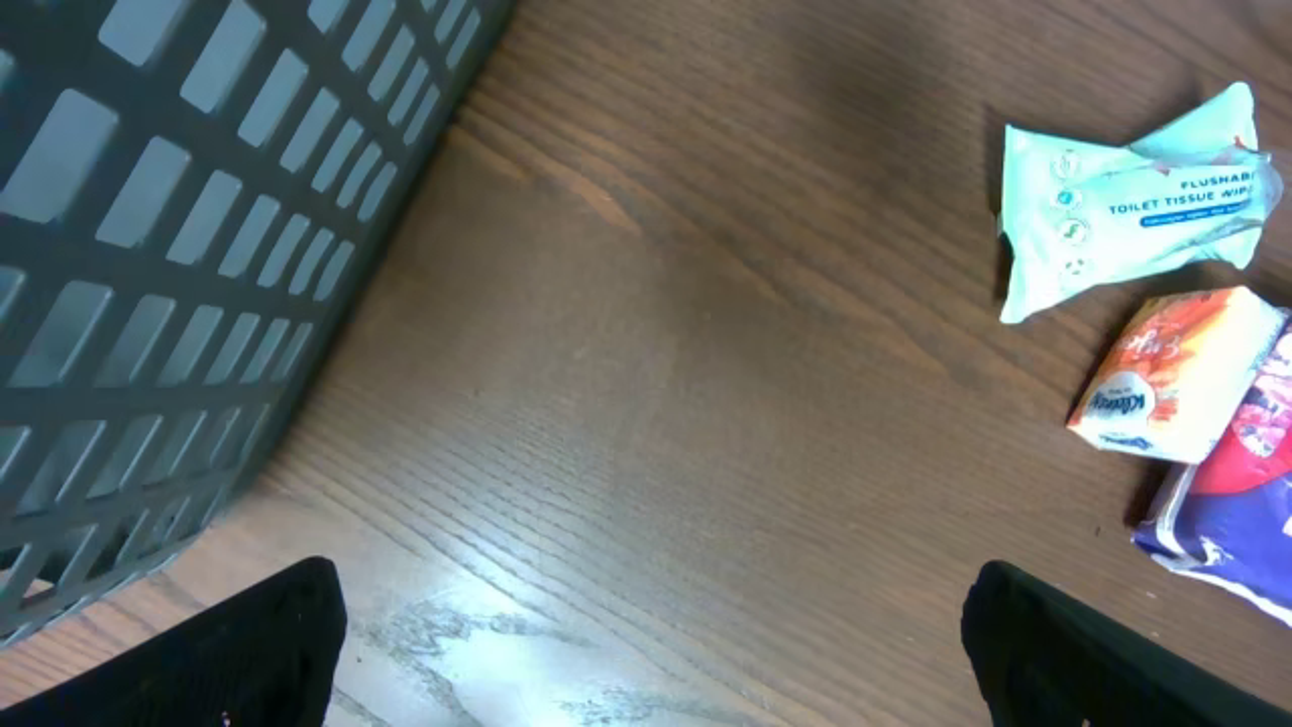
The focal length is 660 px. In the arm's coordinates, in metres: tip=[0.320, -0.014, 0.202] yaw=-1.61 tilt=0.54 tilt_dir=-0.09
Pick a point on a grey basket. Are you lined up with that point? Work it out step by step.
Grey basket: at (223, 124)
Going straight down, the gripper lands at: (632, 476)
Offset right in the picture ≈ -0.105 m
Offset up in the picture ≈ 0.098 m
Picture right, in the arm's axes = (cos(yaw), sin(yaw)) = (cos(-1.61), sin(-1.61)) = (-0.039, -0.999)
Picture up, in the arm's axes = (-sin(yaw), cos(yaw)) = (0.999, -0.039)
Move = offset right × picture right + offset up × picture up = -0.105 × (-0.039, -0.999) + 0.098 × (0.999, -0.039) = (0.102, 0.101) m
Goal = tip + move = (0.320, -0.014) + (0.102, 0.101) = (0.422, 0.087) m
Distance to move = √(0.102² + 0.101²) = 0.144 m
Lined up (within 0.02 m)? 0.144 ≥ 0.02, so no
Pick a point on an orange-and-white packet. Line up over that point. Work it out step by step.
Orange-and-white packet: at (1159, 402)
Going straight down, the gripper lands at: (632, 476)
Offset right in the picture ≈ 0.217 m
Offset up in the picture ≈ 0.037 m
Picture right, in the arm's axes = (cos(yaw), sin(yaw)) = (cos(-1.61), sin(-1.61)) = (-0.039, -0.999)
Picture up, in the arm's axes = (-sin(yaw), cos(yaw)) = (0.999, -0.039)
Move = offset right × picture right + offset up × picture up = 0.217 × (-0.039, -0.999) + 0.037 × (0.999, -0.039) = (0.028, -0.218) m
Goal = tip + move = (0.320, -0.014) + (0.028, -0.218) = (0.348, -0.232) m
Distance to move = √(0.028² + (-0.218)²) = 0.220 m
Lined up before the move (within 0.02 m)? 0.220 ≥ 0.02, so no
